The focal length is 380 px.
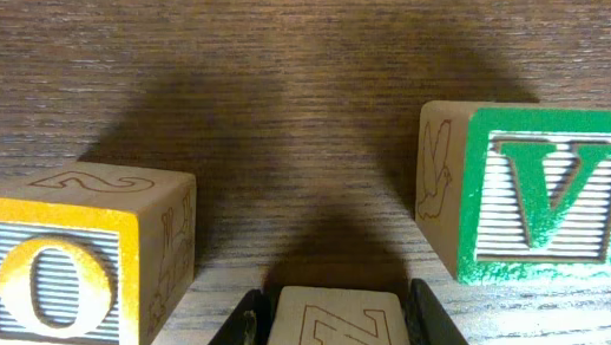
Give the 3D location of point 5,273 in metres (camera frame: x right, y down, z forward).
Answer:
(-0.052, 0.017, 0.068)

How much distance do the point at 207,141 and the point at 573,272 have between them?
3.10 inches

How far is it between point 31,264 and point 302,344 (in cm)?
5.0

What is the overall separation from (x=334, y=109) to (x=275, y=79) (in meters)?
0.015

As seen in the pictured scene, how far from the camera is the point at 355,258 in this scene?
0.315 feet

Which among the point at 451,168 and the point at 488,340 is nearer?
the point at 451,168

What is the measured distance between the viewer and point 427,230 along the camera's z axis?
3.16 inches

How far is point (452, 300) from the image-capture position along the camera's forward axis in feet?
0.317

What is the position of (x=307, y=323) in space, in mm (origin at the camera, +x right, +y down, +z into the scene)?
(0, 32, 82)

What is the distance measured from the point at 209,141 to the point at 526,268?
0.071 m

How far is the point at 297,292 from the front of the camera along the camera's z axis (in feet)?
0.302

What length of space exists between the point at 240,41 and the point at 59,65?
1.67 inches

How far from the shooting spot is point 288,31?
86 mm

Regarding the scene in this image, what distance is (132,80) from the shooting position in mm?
91

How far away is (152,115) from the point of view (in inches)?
3.62

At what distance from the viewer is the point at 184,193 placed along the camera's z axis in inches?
3.40

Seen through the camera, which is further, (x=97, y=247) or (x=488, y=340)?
(x=488, y=340)

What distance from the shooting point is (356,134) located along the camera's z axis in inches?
3.53

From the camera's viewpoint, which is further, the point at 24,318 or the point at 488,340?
the point at 488,340

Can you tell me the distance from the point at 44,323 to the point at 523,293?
106 mm

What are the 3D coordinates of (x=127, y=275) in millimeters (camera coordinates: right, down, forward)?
(-31, 18, 68)
